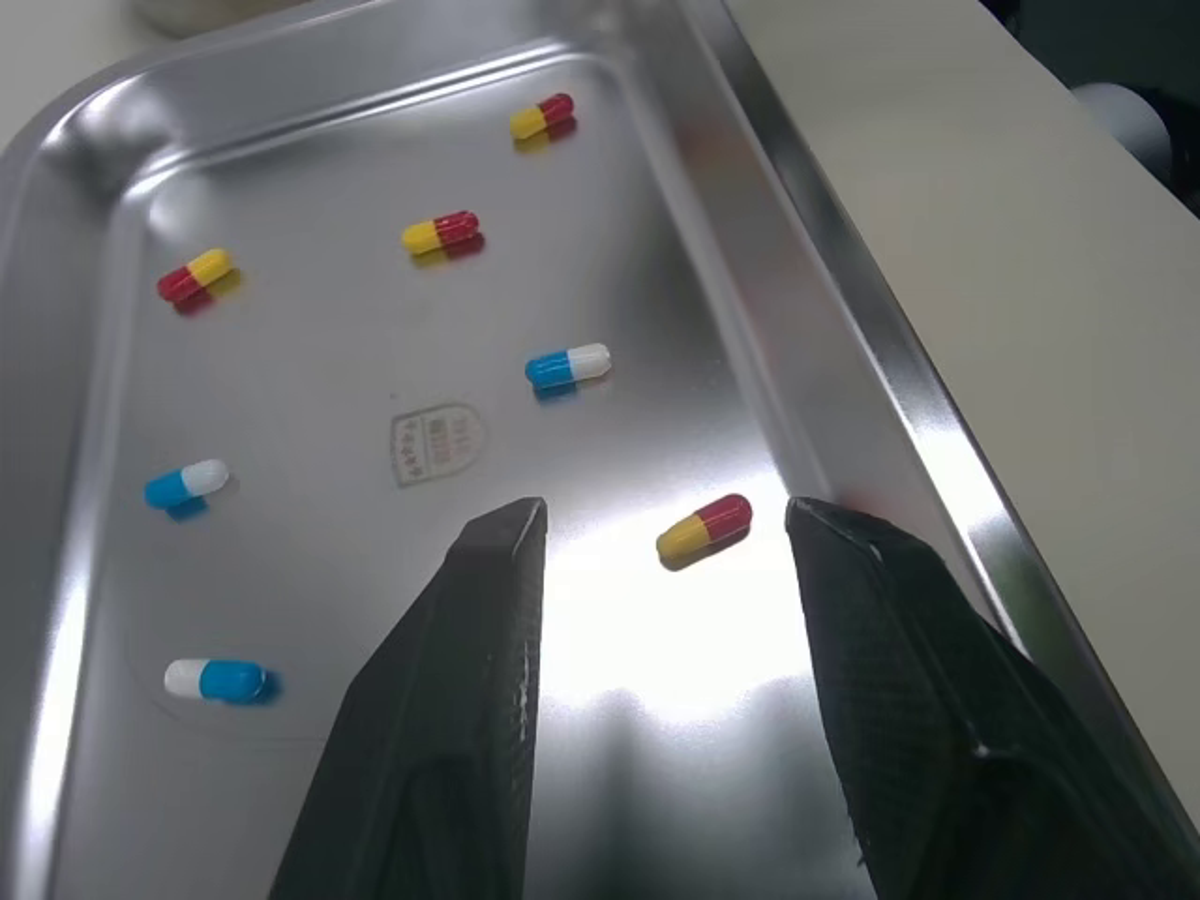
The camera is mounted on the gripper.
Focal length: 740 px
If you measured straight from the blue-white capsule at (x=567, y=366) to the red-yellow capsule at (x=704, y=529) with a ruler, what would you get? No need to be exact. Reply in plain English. About 5 centimeters apart.
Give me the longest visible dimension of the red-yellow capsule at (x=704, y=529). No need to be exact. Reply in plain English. Approximately 2 centimeters.
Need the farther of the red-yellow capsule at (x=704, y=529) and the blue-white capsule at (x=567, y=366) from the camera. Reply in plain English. Looks like the blue-white capsule.
